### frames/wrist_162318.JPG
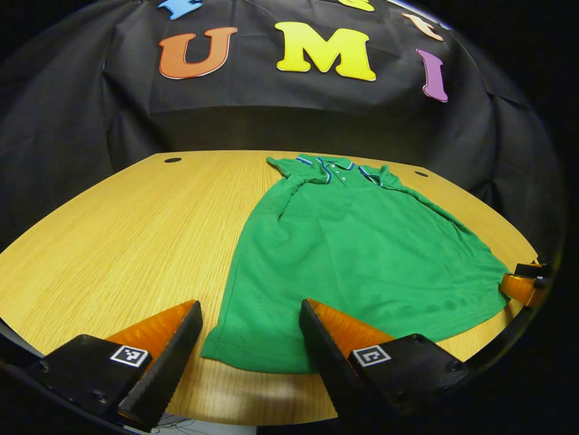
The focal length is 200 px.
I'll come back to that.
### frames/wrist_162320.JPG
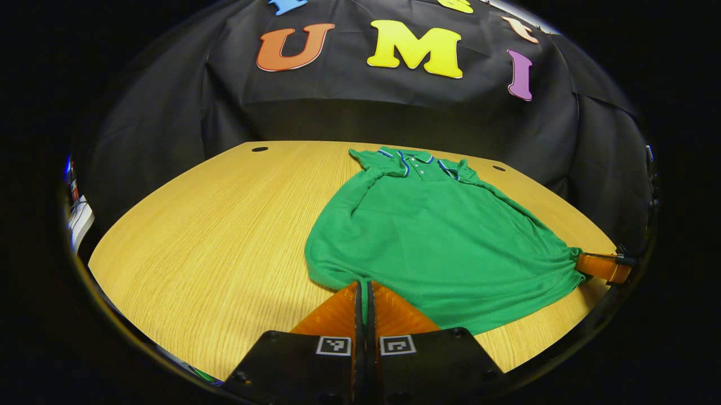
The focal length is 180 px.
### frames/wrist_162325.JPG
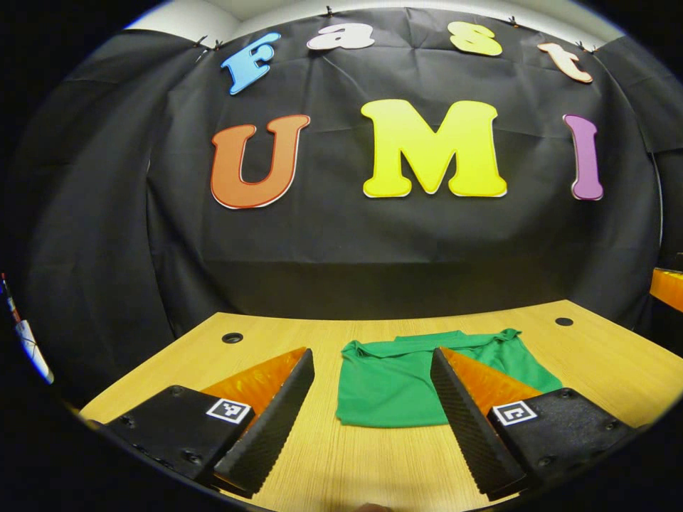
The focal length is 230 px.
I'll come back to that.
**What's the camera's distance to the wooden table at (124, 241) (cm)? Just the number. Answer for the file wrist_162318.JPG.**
18.0

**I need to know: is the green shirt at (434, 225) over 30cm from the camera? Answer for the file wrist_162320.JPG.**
nope

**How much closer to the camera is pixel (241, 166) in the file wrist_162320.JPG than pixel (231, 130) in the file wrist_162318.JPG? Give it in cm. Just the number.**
20.0

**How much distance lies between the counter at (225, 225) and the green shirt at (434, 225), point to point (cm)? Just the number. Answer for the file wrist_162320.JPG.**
29.0

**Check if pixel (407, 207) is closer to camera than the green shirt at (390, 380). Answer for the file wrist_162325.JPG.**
nope

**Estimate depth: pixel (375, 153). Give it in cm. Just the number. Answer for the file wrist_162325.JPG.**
45.4

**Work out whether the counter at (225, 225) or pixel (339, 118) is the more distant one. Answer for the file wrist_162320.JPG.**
pixel (339, 118)

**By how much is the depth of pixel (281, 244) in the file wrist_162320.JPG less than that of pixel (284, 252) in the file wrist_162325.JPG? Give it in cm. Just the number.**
35.1

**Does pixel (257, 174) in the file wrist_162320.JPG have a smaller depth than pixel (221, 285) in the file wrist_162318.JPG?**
nope

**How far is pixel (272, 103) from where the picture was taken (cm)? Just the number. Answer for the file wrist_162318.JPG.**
52.2

